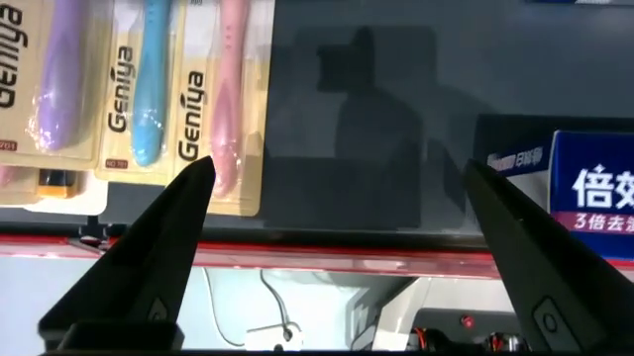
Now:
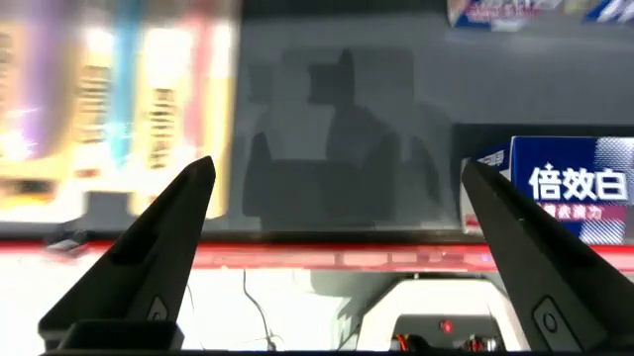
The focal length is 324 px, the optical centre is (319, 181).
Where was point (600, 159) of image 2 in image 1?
out of view
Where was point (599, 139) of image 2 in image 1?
out of view
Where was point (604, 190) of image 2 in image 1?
out of view
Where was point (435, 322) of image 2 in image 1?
[456, 317]
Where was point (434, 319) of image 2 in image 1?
[455, 314]
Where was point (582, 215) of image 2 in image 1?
out of view
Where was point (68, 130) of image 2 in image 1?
[94, 117]
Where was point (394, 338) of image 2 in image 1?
[413, 331]
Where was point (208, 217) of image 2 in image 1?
[235, 213]
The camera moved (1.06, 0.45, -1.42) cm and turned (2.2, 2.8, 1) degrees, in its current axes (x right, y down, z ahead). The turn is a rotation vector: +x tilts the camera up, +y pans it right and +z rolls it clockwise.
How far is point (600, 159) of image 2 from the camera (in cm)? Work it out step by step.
In image 1: out of view, so can't triangulate
Depth by eye ≈ 13.4 cm
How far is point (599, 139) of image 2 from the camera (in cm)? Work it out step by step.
In image 1: out of view, so can't triangulate
Depth by eye ≈ 13.5 cm
